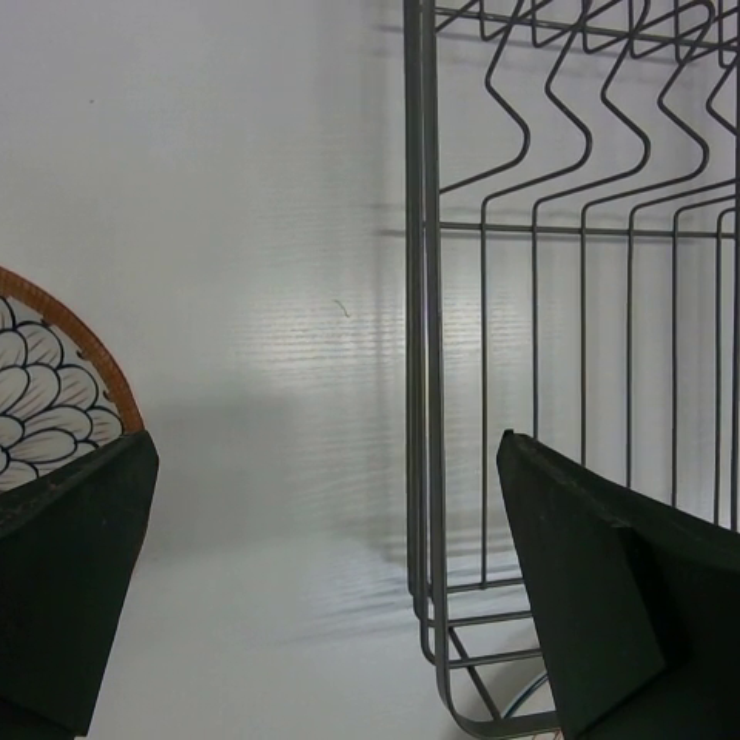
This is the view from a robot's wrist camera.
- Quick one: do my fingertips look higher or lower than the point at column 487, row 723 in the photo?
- higher
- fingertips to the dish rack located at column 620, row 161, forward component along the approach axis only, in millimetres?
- 240 millimetres
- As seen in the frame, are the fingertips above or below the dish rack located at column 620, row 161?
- below
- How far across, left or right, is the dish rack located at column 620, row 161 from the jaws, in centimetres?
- 17 centimetres to the right
